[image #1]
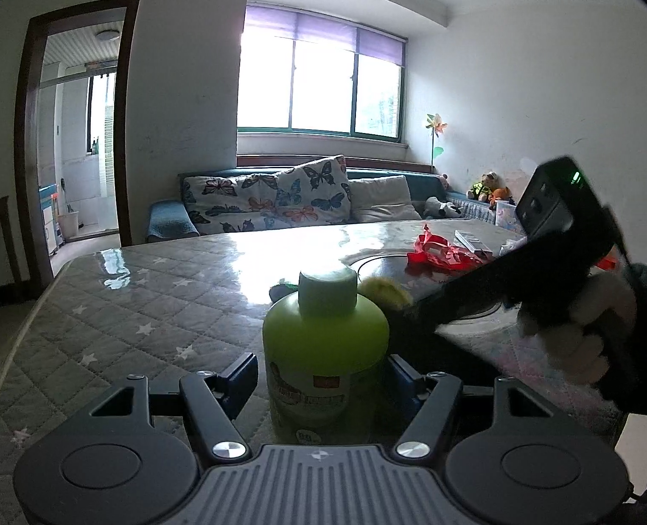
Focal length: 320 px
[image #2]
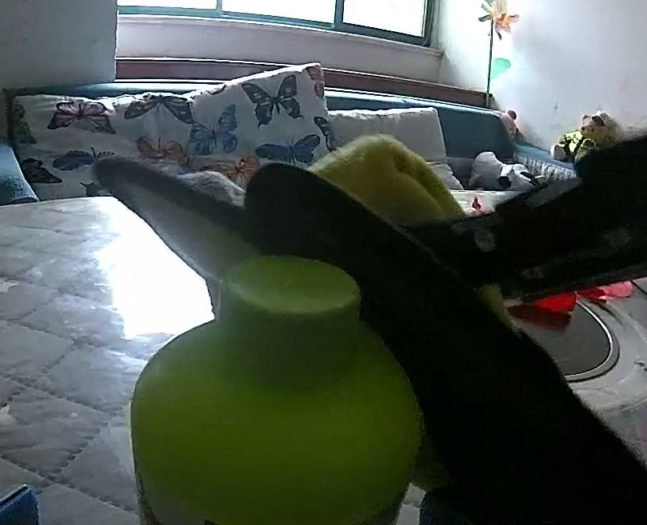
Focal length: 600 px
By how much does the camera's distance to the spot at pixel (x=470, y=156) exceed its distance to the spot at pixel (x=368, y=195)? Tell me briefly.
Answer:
Estimated 2.427 meters.
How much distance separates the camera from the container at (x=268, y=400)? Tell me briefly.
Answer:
0.101 meters.
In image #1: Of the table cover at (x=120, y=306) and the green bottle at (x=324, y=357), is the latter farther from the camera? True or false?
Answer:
False
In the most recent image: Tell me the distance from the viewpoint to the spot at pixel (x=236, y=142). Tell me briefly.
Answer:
Somewhere near 1.891 meters.
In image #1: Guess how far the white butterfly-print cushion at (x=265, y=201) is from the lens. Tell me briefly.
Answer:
Looks like 1.813 meters.
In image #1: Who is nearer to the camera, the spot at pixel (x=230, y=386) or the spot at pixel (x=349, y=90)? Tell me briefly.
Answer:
the spot at pixel (x=230, y=386)
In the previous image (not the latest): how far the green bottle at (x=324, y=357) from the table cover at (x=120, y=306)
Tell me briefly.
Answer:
Roughly 0.319 meters in a straight line.
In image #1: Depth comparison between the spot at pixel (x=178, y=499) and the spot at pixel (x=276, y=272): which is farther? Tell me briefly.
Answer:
The spot at pixel (x=276, y=272), it's more distant.
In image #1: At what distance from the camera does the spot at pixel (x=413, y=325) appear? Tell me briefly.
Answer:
It's roughly 0.178 meters from the lens.
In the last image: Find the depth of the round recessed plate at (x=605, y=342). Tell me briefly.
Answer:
Its depth is about 0.409 meters.
